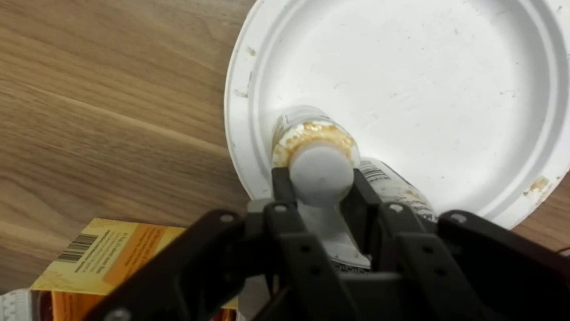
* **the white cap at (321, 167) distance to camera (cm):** 15.5
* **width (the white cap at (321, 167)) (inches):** 1.0
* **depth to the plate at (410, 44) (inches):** 9.1
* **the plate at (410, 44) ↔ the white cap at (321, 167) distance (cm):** 12.7
